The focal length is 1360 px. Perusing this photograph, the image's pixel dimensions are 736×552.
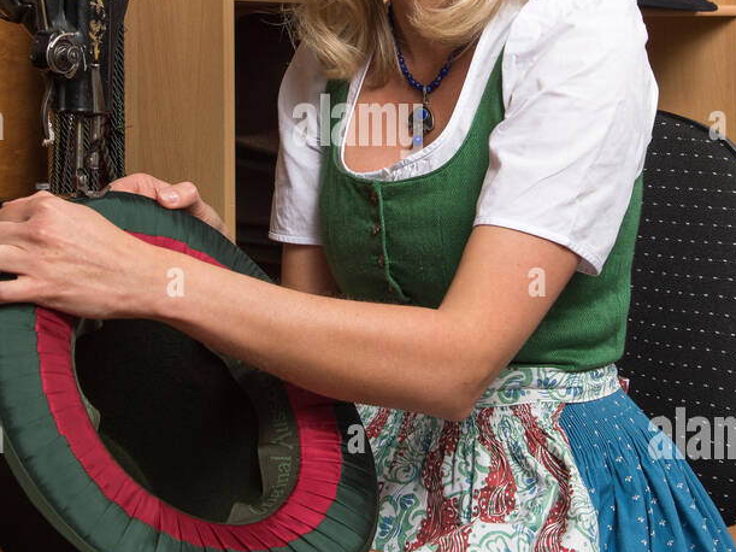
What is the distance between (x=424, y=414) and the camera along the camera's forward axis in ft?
4.29

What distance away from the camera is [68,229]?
101 centimetres

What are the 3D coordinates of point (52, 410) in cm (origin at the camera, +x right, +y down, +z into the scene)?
(-21, 9, 89)

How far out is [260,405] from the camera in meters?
1.11

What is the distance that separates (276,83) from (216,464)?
42.5 inches

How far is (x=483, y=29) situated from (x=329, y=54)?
203 mm

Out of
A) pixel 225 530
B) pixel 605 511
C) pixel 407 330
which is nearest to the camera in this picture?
pixel 225 530

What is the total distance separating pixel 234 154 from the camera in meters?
1.80

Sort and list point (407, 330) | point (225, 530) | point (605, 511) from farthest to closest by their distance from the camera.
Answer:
point (605, 511) → point (407, 330) → point (225, 530)

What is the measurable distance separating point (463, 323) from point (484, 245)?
86mm

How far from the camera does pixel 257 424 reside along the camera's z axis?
1125 millimetres

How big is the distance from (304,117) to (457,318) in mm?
475

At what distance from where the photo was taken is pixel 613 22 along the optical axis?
1351 millimetres

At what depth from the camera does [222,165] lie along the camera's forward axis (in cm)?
174

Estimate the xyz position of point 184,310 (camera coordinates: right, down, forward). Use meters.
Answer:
(-0.14, 0.03, 1.04)

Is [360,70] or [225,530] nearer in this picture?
[225,530]

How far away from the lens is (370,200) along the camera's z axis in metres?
1.47

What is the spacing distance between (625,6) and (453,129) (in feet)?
0.71

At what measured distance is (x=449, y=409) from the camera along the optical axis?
1228mm

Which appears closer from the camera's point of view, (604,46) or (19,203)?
(19,203)

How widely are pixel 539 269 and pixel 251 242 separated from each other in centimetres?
87

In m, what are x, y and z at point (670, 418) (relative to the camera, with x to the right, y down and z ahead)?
(0.35, 0.16, 1.59)

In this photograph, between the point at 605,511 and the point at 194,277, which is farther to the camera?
the point at 605,511
